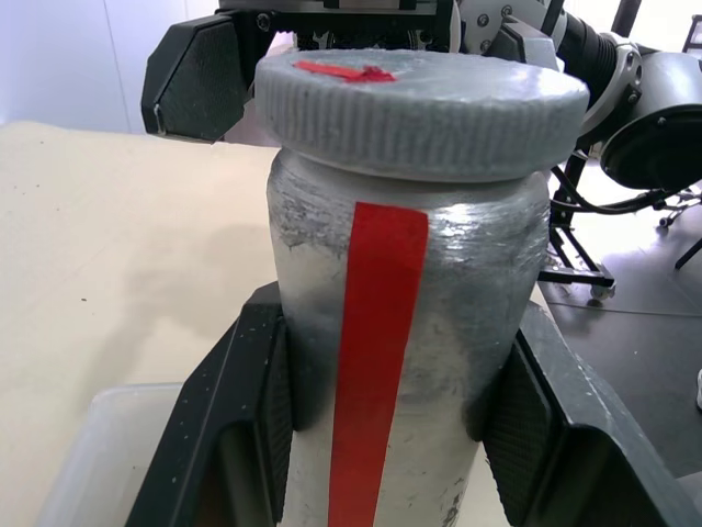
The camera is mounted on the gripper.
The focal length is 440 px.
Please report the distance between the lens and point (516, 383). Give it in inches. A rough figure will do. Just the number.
3
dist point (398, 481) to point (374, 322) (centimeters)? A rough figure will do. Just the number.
4
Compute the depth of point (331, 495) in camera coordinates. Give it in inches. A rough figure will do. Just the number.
3
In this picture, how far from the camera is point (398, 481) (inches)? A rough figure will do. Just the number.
3
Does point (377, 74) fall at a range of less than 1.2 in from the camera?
no
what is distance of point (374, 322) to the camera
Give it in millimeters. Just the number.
60
